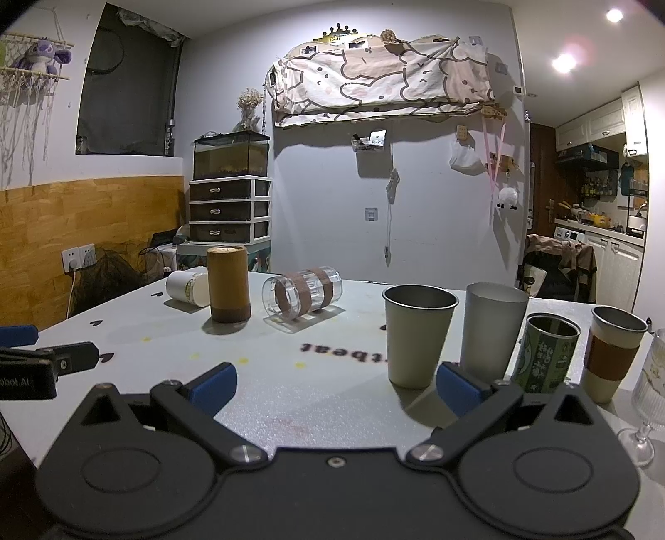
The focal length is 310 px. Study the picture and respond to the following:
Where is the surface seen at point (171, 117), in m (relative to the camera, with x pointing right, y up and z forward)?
(-0.947, 0.971, 1.366)

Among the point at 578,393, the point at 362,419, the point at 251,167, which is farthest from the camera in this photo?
the point at 251,167

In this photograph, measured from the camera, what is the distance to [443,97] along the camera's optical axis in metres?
1.02

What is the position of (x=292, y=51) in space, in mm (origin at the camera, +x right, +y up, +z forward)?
(-220, 1120, 1135)

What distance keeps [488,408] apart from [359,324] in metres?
0.43

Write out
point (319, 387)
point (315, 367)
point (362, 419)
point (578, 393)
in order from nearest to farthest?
1. point (578, 393)
2. point (362, 419)
3. point (319, 387)
4. point (315, 367)

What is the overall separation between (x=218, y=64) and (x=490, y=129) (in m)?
1.40

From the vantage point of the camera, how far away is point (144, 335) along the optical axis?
1.399 feet

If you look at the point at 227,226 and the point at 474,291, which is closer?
the point at 474,291

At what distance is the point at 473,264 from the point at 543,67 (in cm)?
162.9

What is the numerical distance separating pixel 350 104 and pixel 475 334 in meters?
1.15

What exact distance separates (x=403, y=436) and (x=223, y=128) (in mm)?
1569

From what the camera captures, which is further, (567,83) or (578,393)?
(567,83)

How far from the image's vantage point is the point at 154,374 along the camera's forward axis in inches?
13.00

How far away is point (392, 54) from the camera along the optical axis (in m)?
1.03

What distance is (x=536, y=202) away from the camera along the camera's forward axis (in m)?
2.80

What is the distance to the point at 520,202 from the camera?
1087 millimetres

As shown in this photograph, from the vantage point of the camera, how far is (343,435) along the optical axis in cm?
26.0

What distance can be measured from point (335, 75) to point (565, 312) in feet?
4.07

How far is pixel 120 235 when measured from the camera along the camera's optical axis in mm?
1105

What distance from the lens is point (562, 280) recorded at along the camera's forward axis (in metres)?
1.16

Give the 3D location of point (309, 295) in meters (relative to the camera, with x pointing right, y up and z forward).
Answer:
(-0.049, -0.010, 0.502)

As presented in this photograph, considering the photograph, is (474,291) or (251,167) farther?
(251,167)
